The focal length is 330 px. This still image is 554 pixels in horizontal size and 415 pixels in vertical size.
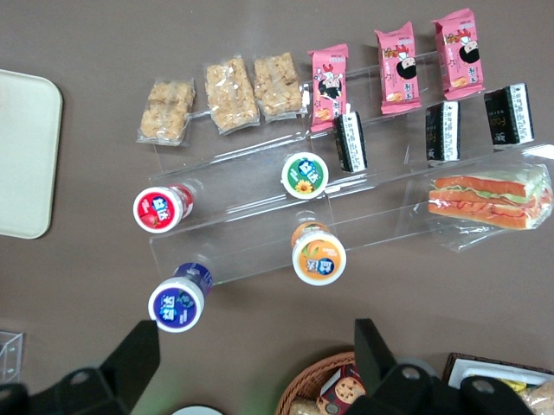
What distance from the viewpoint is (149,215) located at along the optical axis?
39.4cm

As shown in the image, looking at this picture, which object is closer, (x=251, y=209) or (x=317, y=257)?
(x=317, y=257)

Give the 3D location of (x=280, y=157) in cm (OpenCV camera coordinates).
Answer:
(0.0, -8.3, 55.3)

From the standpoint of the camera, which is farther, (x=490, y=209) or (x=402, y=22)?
(x=402, y=22)

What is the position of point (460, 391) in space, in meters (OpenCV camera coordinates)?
(0.051, 0.052, 0.093)

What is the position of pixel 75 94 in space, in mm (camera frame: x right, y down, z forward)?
(-333, -185, 536)

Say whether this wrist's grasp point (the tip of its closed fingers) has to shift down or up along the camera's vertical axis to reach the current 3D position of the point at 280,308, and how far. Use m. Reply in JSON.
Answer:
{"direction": "down", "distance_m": 0.123}

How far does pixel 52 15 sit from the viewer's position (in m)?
0.521

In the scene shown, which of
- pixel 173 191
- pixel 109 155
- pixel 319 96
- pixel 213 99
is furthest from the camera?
pixel 109 155

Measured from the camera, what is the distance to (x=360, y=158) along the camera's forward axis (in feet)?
1.365

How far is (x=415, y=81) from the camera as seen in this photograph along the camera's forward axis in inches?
18.83

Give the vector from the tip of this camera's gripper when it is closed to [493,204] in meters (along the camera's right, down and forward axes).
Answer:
(0.229, -0.057, 0.186)

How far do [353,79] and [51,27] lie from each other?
487 mm

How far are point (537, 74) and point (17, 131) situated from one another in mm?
857

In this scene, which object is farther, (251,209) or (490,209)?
(251,209)

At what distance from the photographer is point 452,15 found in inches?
19.12

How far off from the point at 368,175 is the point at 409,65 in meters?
0.177

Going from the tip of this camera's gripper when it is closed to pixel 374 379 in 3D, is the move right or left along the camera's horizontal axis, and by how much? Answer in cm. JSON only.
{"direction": "right", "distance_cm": 4.0}

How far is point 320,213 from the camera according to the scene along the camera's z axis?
56.7 cm

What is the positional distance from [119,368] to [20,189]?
594mm

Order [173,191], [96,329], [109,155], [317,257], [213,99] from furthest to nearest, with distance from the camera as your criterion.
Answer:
[96,329] > [109,155] > [213,99] > [173,191] > [317,257]

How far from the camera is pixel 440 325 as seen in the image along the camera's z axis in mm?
596

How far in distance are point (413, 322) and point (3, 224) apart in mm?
729

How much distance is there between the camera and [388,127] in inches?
21.67

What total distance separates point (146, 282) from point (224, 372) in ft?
0.706

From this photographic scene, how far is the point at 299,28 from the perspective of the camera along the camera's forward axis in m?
0.529

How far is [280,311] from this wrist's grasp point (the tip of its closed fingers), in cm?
45.2
